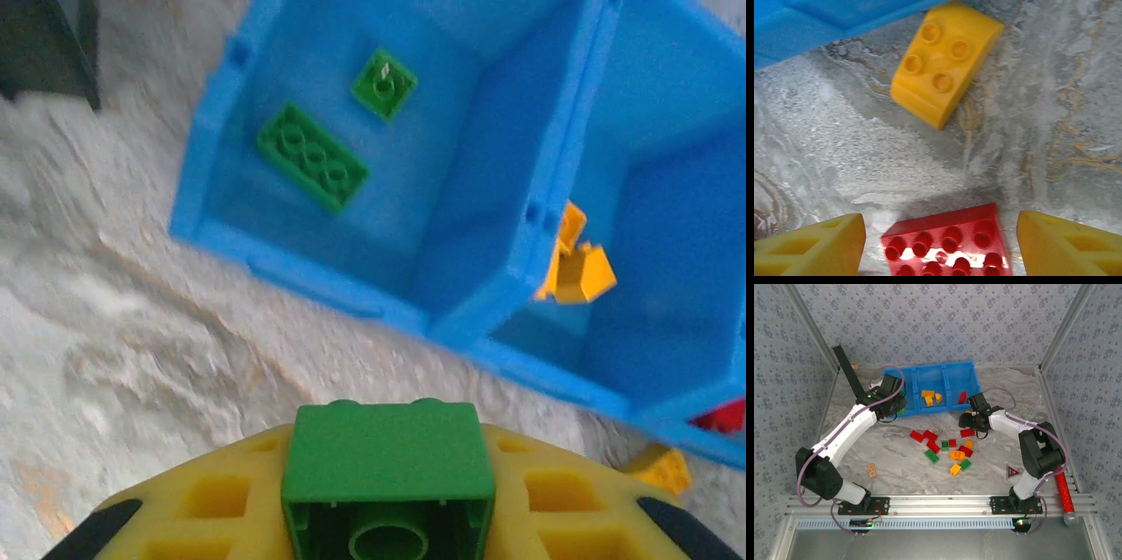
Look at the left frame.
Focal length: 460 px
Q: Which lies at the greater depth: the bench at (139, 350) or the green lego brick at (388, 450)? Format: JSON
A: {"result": "bench"}
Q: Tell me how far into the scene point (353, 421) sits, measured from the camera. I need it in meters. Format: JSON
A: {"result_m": 0.075}
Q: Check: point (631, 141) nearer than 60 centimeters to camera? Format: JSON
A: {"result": true}
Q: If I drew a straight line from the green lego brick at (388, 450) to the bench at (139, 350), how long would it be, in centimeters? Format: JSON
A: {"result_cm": 22.6}
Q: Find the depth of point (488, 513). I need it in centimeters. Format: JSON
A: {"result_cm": 6.8}
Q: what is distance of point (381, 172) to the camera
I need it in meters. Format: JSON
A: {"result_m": 0.307}
